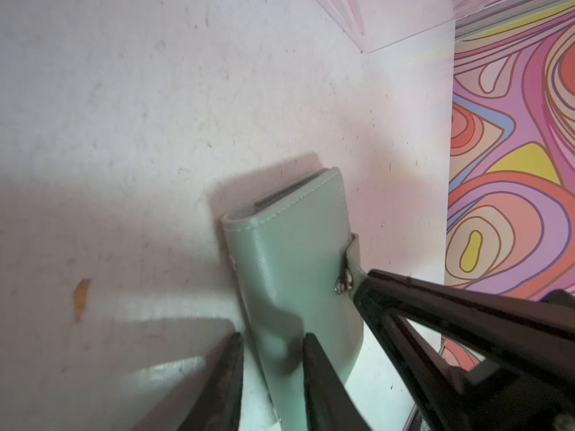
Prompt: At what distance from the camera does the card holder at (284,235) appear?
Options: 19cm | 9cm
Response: 9cm

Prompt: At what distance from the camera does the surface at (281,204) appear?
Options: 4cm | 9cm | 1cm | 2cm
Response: 9cm

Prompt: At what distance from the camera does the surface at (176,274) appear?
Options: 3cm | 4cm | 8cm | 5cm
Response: 8cm

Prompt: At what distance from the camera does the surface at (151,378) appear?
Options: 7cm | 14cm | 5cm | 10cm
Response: 7cm

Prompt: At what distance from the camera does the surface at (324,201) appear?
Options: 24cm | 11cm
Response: 11cm

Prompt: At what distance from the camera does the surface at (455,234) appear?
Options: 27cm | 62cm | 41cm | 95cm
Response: 62cm

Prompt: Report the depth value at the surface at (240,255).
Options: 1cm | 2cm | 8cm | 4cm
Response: 8cm

